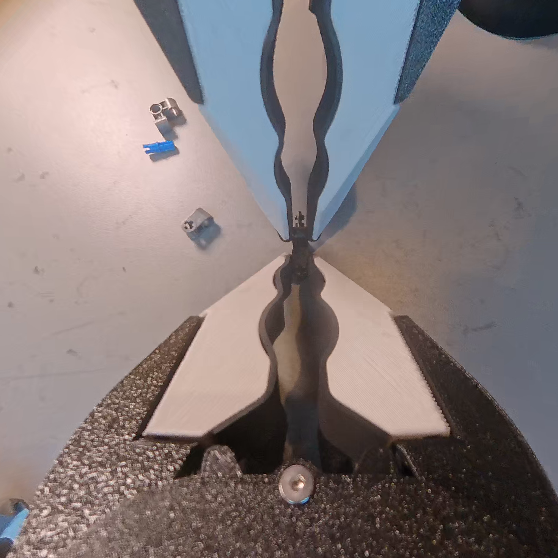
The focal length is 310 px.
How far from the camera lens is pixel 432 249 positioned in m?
0.15

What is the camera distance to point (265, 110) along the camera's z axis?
0.10 meters

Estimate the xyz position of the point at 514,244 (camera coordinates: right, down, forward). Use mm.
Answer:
(122, -17, 147)

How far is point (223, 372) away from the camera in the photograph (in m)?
0.08

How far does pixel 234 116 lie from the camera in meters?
0.10

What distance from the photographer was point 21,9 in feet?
0.71

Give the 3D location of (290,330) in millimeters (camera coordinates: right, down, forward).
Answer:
(7, 25, 146)

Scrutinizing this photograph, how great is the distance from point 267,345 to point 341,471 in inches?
3.20

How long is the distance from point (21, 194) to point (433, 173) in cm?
22.2

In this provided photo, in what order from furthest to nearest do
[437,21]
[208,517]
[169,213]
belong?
[169,213] → [437,21] → [208,517]

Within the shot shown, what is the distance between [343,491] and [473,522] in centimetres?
2.0

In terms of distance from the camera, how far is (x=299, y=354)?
0.467 ft

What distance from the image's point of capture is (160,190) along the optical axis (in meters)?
0.17

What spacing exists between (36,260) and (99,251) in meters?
0.03

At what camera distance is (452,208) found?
15.6cm

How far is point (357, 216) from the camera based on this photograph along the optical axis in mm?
159

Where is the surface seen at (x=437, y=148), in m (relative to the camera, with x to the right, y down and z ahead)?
(0.090, -0.072, 0.166)

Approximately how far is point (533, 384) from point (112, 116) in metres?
0.26

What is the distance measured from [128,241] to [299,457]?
5.30 inches

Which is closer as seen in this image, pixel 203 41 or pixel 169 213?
pixel 203 41

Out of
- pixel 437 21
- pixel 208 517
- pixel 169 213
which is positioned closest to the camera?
pixel 208 517
